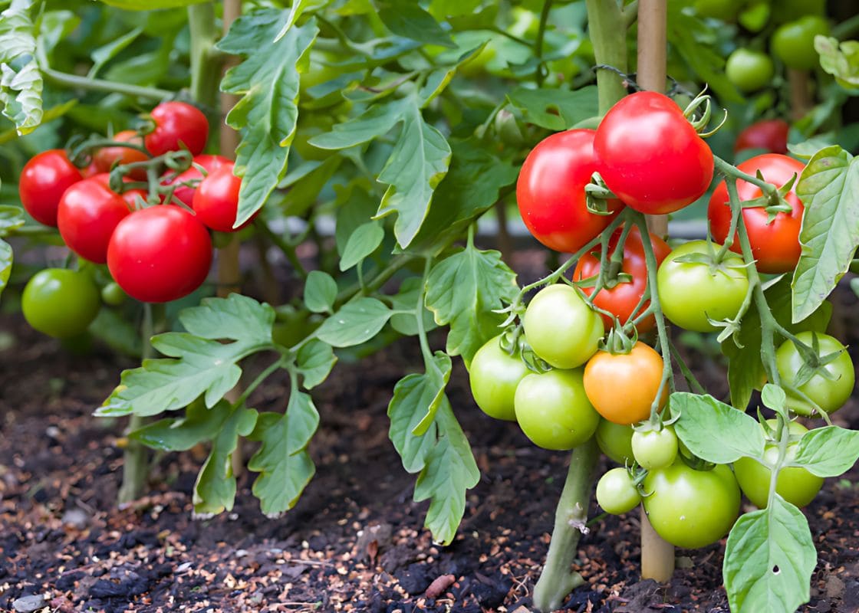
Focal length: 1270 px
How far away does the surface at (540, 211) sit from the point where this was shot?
0.766m from the camera.

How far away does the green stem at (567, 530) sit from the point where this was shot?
0.820m from the camera.

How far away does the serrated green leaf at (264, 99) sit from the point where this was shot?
0.833m from the camera.

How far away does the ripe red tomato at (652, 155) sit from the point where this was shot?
0.713m from the camera.

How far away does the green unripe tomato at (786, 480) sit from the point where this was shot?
0.720m from the camera.

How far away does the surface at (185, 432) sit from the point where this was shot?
0.945m from the camera.

